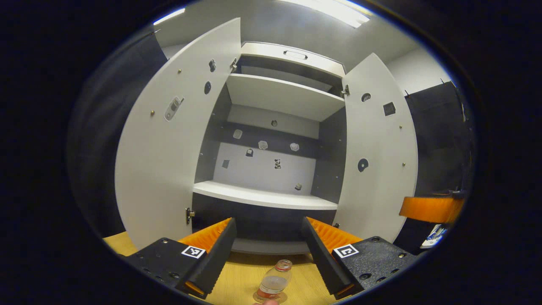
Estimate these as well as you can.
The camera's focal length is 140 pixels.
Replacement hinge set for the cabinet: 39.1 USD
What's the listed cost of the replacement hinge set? The replacement hinge set costs 39.1 USD.
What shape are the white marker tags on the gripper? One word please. Square
Distance between point (264, 208) and the spot at pixel (295, 54) please
Answer in a sentence. It's about 33.2 inches.
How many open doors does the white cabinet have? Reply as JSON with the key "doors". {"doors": 2}
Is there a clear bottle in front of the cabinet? Yes, there's a clear bottle in front of the cabinet.
